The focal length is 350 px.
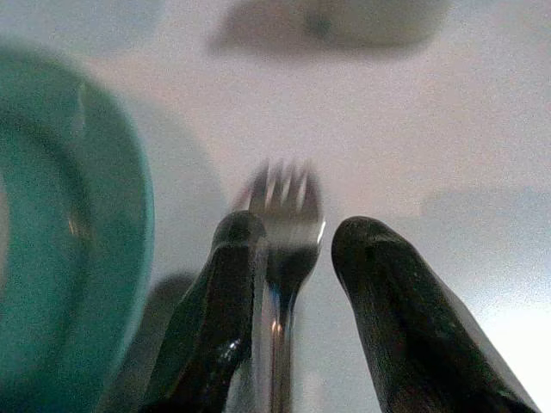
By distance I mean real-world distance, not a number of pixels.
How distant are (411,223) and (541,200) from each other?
0.174ft

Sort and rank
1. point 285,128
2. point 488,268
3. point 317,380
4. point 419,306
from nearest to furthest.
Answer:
point 419,306
point 317,380
point 488,268
point 285,128

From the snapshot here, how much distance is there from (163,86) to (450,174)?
14.3 cm

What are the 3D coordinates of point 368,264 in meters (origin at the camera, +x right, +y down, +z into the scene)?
(0.020, 0.013, 0.076)

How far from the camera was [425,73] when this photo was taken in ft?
0.582

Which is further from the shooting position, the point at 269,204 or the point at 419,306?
the point at 269,204

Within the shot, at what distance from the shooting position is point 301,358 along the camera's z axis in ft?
0.323

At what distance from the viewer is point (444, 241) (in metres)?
0.129

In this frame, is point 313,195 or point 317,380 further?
point 313,195

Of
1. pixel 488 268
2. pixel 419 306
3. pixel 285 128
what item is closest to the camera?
pixel 419 306

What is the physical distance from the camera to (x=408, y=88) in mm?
171

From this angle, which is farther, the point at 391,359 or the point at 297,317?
the point at 297,317

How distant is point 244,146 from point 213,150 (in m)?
0.014

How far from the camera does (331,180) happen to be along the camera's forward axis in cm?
13.9

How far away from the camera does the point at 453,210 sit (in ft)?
0.444

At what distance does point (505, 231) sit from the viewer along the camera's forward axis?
13.0cm

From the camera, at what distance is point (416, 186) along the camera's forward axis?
14.0cm

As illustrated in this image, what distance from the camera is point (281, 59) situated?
7.31 inches

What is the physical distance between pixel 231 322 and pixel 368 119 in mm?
127

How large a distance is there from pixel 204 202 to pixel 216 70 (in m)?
0.085

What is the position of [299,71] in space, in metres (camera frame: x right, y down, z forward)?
(0.012, -0.068, 0.180)

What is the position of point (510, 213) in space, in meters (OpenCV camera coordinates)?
(0.091, 0.004, 0.133)
